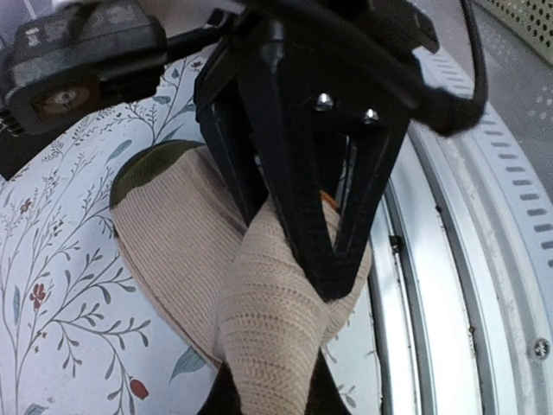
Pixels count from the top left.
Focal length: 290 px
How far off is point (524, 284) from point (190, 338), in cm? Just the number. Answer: 15.8
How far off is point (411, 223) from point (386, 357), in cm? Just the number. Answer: 6.5
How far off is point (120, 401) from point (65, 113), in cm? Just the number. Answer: 11.8
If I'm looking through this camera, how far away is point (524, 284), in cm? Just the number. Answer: 10.4
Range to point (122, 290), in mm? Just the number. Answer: 130
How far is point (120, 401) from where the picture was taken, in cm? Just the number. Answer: 9.8
